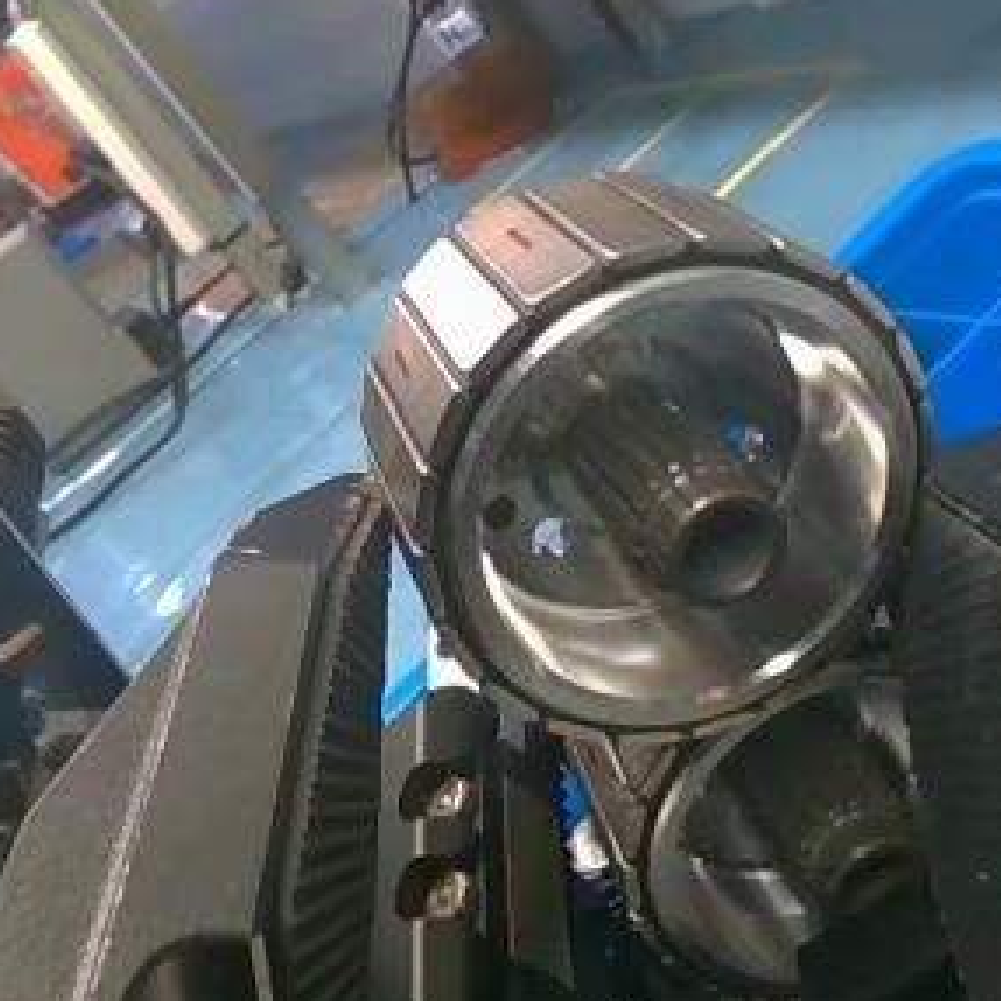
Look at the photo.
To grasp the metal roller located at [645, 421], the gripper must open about 38 mm.
